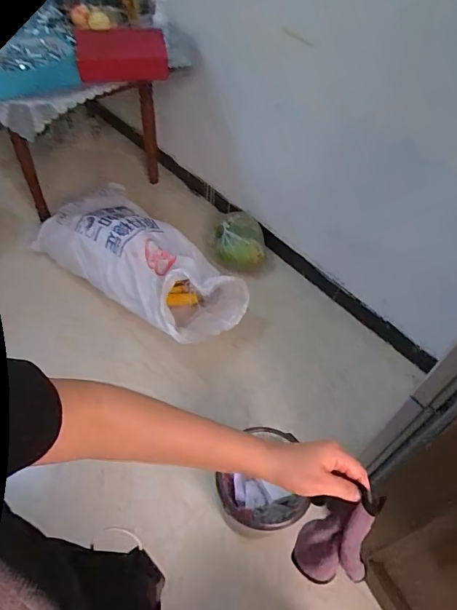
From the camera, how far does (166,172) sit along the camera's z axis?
2358 mm

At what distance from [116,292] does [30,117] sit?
2.159 feet

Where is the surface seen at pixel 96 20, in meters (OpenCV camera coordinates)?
(-0.429, -0.922, 1.417)

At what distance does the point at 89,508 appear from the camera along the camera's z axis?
1.378 meters

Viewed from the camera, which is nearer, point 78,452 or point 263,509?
point 78,452

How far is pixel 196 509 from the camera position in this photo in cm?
140.9

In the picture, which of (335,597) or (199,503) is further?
(199,503)

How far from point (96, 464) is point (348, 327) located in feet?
3.819

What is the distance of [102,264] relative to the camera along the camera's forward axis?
1694mm

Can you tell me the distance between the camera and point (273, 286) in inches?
78.35

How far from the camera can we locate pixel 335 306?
6.489 ft

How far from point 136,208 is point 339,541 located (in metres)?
1.581

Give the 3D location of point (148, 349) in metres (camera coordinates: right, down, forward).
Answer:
(-0.334, 0.186, 1.815)

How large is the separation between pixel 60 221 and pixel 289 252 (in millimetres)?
994

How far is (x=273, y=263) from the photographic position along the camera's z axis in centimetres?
202.2

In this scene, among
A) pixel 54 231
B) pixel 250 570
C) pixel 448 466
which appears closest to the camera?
pixel 448 466

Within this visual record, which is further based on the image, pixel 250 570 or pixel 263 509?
pixel 250 570

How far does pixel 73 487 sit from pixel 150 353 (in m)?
0.594

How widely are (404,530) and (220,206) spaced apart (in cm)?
175.5

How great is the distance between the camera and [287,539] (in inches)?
53.54

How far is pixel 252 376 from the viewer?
5.768ft

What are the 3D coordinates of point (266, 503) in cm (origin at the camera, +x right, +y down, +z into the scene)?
(10.8, 56.2, 123.9)

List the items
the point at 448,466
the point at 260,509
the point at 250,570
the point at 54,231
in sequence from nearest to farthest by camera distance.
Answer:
the point at 448,466, the point at 260,509, the point at 250,570, the point at 54,231
